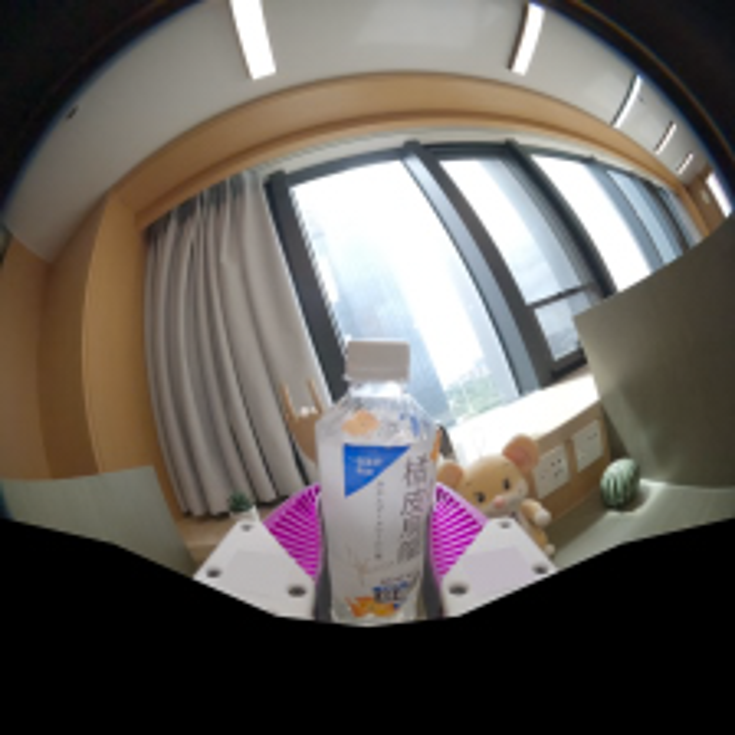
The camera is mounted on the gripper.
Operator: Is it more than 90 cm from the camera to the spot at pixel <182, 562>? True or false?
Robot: false
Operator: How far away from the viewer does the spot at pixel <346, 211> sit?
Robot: 124.3 cm
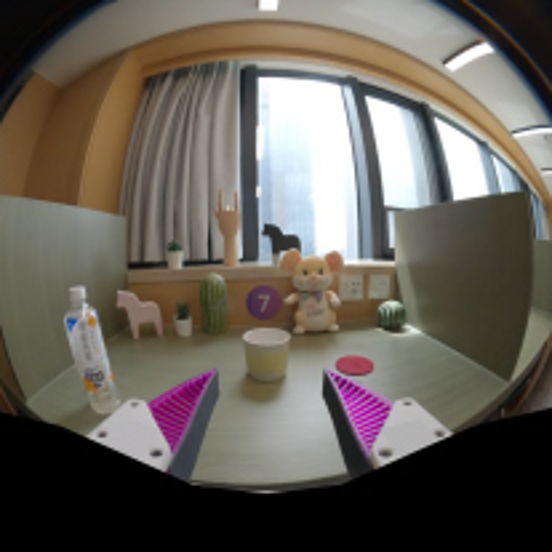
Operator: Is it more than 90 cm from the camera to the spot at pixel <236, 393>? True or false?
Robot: false
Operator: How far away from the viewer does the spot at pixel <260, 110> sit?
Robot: 126.4 cm
